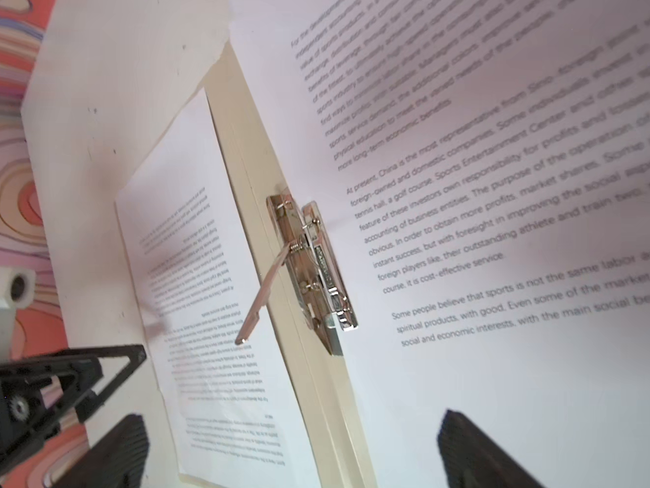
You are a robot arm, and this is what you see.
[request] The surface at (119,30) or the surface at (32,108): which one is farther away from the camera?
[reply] The surface at (32,108).
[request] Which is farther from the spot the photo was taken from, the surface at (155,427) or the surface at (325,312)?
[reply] The surface at (155,427).
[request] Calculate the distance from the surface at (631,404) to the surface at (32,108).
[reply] About 0.797 m.
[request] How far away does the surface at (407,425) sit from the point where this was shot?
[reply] About 0.179 m.
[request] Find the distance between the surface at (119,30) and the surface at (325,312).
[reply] About 0.343 m.
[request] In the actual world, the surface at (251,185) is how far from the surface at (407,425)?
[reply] About 0.167 m.
